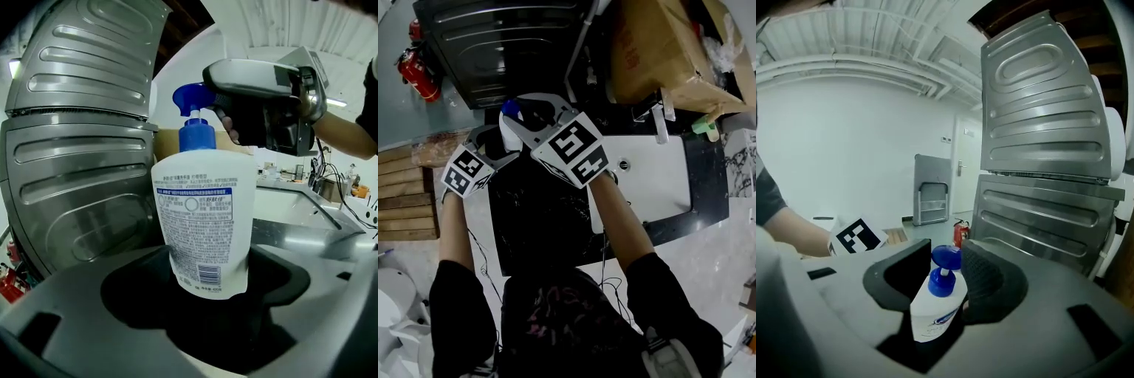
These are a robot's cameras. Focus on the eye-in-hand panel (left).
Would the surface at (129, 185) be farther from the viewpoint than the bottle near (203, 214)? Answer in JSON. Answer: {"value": true}
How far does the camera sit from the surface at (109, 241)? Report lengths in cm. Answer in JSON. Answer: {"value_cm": 33.6}
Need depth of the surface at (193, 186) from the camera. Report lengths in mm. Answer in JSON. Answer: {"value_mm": 60}
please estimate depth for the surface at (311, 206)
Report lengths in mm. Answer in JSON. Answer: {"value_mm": 305}
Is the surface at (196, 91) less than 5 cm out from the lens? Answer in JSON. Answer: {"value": false}
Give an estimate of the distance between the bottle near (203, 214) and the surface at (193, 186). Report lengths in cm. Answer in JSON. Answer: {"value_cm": 1.7}
